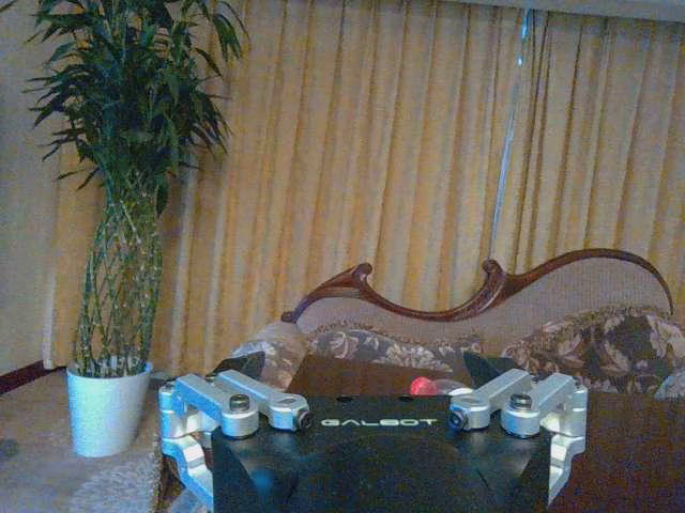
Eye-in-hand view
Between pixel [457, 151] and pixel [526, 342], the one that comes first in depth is pixel [526, 342].
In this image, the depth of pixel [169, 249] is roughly 2.36 m.
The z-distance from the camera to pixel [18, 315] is 2.21 m.
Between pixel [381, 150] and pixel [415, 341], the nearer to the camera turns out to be pixel [415, 341].
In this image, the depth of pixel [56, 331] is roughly 2.42 m.
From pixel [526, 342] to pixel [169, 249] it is 1.88 m.
